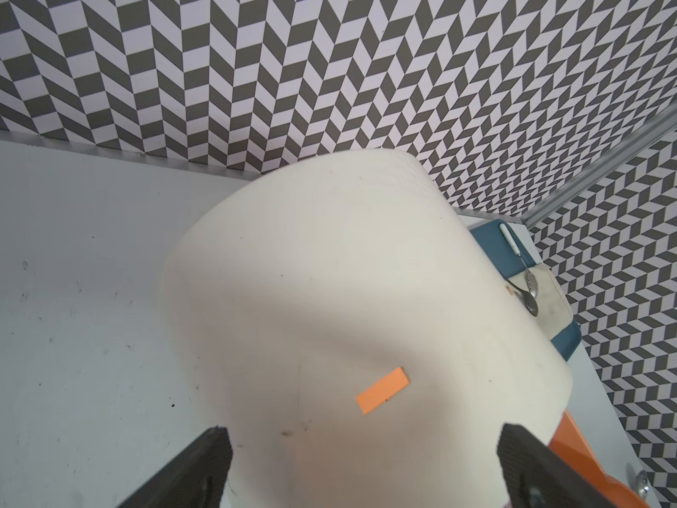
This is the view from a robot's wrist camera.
Give me the depth of the spot at (x=142, y=267). Answer: 0.323 m
Camera-to-spot at (x=83, y=81) range? Answer: 0.323 m
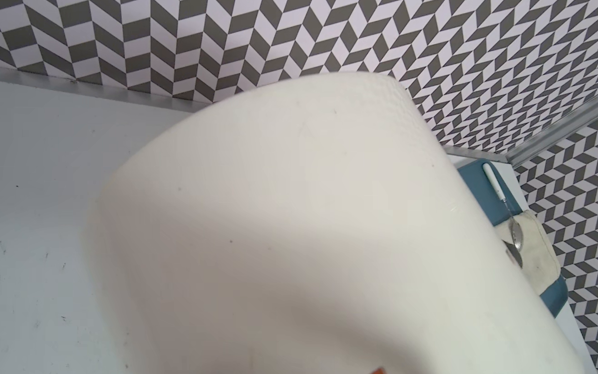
Give me the depth of the spot at (x=496, y=125). Answer: 0.627 m
Camera-to-spot at (x=542, y=180) range? Answer: 0.711 m
